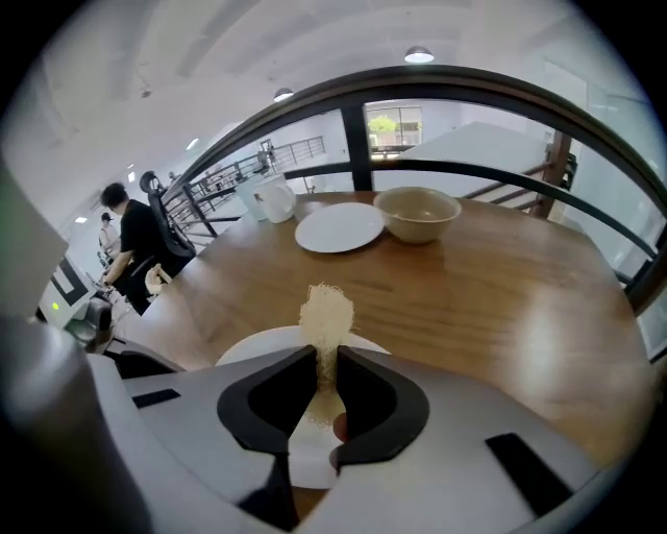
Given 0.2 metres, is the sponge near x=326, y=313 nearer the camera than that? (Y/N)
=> Y
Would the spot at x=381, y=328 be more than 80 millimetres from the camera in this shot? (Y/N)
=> Y
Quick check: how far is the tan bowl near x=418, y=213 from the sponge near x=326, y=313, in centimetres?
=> Around 22.6 centimetres, point to point.
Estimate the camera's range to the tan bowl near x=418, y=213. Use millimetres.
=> I'd say 232 millimetres.
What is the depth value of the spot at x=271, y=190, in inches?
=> That's 11.1 inches.
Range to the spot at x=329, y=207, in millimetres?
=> 315 millimetres.
